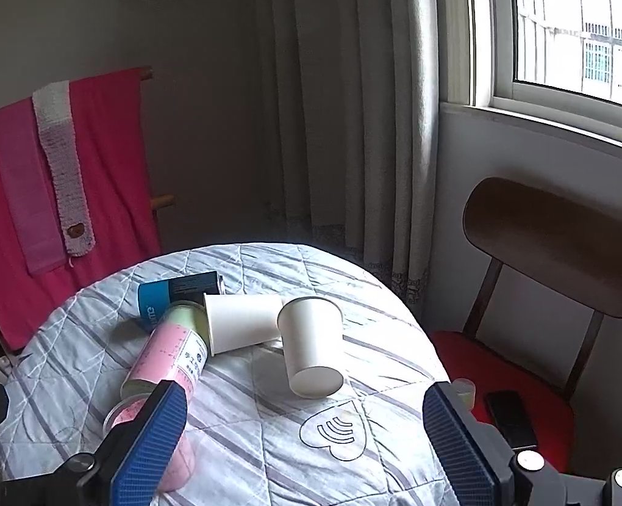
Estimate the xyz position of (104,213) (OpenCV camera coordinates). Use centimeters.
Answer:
(-68.0, -14.5, 111.1)

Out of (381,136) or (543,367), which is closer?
(543,367)

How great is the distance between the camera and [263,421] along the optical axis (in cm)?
33.0

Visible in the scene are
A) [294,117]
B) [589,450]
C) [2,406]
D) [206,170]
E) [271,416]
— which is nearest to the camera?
[2,406]

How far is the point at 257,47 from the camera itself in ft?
4.445

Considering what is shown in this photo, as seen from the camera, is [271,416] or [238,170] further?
[238,170]

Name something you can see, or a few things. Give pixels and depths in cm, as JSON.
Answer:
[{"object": "dark phone", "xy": [508, 418], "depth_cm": 59.3}, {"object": "pink-and-green can", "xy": [170, 354], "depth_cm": 33.5}, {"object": "blue can", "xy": [176, 293], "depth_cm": 44.5}]

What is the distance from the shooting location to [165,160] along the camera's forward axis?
4.792 ft

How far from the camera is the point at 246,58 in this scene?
1499mm

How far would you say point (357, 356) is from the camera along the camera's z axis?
15.92 inches

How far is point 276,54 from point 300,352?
44.34 inches

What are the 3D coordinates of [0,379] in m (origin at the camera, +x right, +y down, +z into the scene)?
(-1.167, 0.439, 0.993)

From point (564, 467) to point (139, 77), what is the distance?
153.4 cm

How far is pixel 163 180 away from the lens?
1.482 m

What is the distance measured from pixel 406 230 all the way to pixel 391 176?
0.489 feet

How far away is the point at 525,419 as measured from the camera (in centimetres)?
58.4

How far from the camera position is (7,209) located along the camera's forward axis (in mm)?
910

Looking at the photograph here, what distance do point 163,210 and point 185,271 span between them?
1045mm
